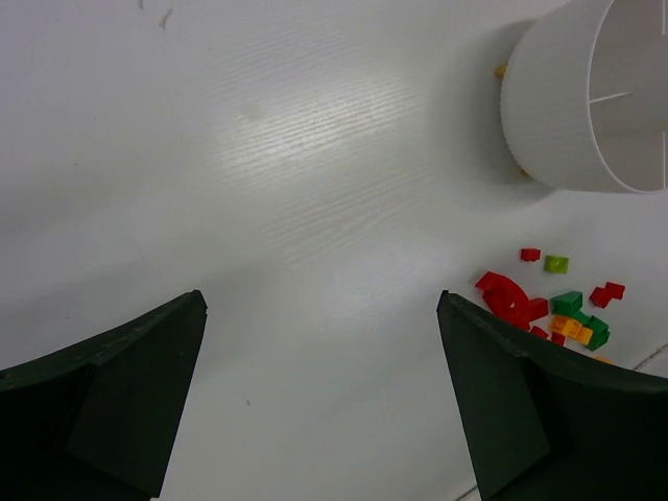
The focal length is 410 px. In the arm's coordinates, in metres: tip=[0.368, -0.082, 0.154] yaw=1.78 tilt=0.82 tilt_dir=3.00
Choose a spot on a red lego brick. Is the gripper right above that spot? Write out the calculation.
Red lego brick: pixel (599, 297)
Going straight down, the gripper lands at: (254, 256)
Gap right in the image ≈ 0.354 m
Gap up in the image ≈ -0.062 m
Image right, in the arm's axes = (cos(yaw), sin(yaw)) = (cos(1.78), sin(1.78)) = (-0.208, 0.978)
Image up, in the arm's axes = (-sin(yaw), cos(yaw)) = (-0.978, -0.208)
Move = gap right * image right + gap up * image up = 0.354 * (-0.208, 0.978) + (-0.062) * (-0.978, -0.208) = (-0.013, 0.359) m
Target = tip + move = (0.368, -0.082) + (-0.013, 0.359) = (0.355, 0.277) m
Length of the move = sqrt((-0.013)^2 + 0.359^2) = 0.359 m
Lined up (within 0.02 m)? 0.359 >= 0.02, so no
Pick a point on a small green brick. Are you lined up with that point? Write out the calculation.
Small green brick: pixel (567, 305)
Going straight down, the gripper lands at: (254, 256)
Gap right in the image ≈ 0.296 m
Gap up in the image ≈ -0.062 m
Image right, in the arm's axes = (cos(yaw), sin(yaw)) = (cos(1.78), sin(1.78)) = (-0.208, 0.978)
Image up, in the arm's axes = (-sin(yaw), cos(yaw)) = (-0.978, -0.208)
Move = gap right * image right + gap up * image up = 0.296 * (-0.208, 0.978) + (-0.062) * (-0.978, -0.208) = (-0.001, 0.302) m
Target = tip + move = (0.368, -0.082) + (-0.001, 0.302) = (0.367, 0.220) m
Length of the move = sqrt((-0.001)^2 + 0.302^2) = 0.302 m
Lined up (within 0.02 m)? 0.302 >= 0.02, so no
